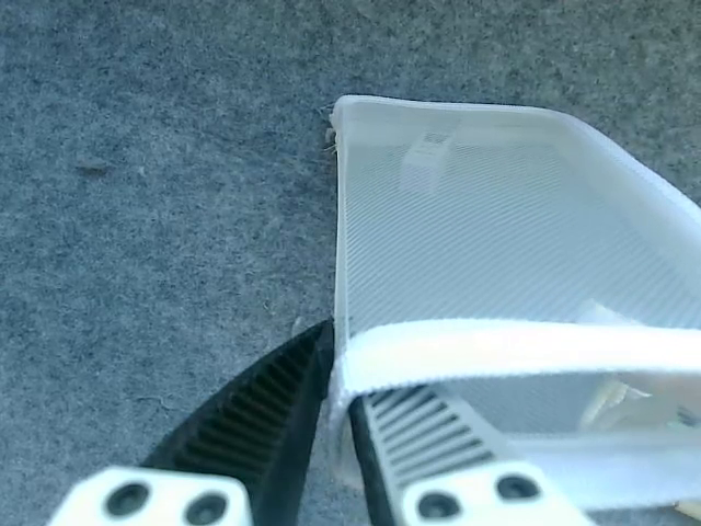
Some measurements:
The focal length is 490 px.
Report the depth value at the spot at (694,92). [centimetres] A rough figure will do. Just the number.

28

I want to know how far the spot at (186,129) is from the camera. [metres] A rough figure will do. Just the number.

0.28

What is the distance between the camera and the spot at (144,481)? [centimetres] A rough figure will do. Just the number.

8

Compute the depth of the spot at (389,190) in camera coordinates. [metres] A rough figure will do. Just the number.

0.24

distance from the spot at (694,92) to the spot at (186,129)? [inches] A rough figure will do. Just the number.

11

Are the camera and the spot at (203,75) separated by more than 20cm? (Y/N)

Y

